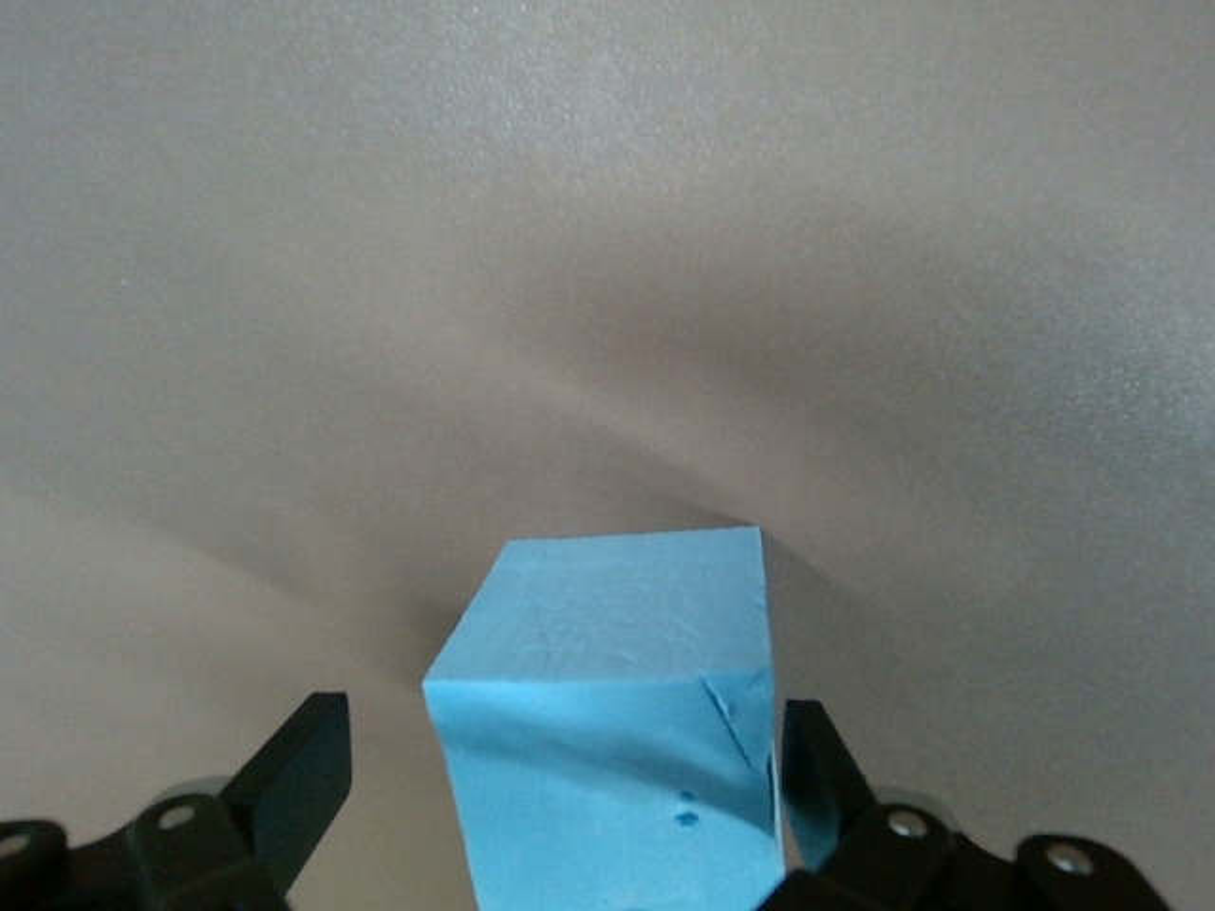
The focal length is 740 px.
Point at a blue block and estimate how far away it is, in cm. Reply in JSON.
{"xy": [600, 693], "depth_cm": 12.1}
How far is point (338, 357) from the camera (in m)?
0.169
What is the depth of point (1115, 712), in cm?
17.0
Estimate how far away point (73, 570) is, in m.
0.199
